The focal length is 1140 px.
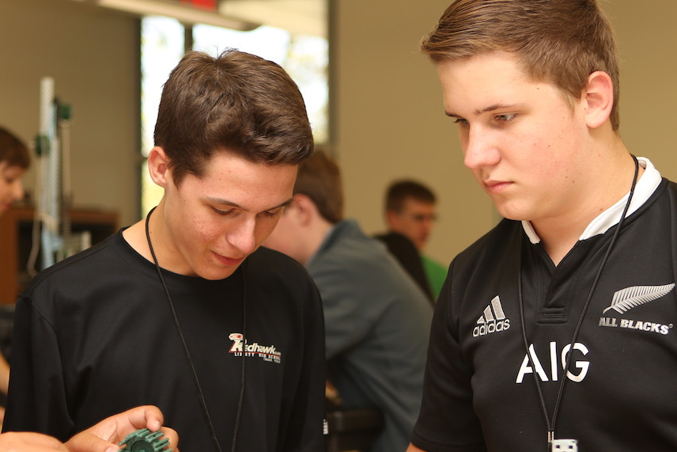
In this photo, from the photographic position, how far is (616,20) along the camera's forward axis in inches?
290

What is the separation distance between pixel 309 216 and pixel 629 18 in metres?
4.41

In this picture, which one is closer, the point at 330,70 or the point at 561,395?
the point at 561,395

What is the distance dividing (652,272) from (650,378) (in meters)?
0.15

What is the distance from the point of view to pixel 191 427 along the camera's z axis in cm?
186

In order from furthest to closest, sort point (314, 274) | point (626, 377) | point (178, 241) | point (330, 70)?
point (330, 70) → point (314, 274) → point (178, 241) → point (626, 377)

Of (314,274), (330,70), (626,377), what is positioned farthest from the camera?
(330,70)

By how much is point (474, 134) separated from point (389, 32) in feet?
22.2

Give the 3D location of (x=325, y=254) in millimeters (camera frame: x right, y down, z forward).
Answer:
(-40, 86, 3445)

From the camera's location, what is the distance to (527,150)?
156cm

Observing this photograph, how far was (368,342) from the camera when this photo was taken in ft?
11.2

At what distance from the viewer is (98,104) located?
906 centimetres

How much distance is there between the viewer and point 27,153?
4.54 metres

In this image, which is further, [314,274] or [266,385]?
[314,274]

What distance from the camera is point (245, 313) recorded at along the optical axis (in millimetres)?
1961

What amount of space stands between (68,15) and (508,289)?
781 centimetres

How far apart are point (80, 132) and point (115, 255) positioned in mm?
7205

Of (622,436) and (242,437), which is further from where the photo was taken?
(242,437)

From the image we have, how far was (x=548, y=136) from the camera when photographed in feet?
5.13

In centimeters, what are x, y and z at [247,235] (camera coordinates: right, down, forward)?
(-14, 1, 179)

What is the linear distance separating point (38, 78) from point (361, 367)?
597 centimetres

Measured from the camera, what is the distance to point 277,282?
2034 mm

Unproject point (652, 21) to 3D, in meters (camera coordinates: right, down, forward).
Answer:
(1.97, -1.27, 7.37)
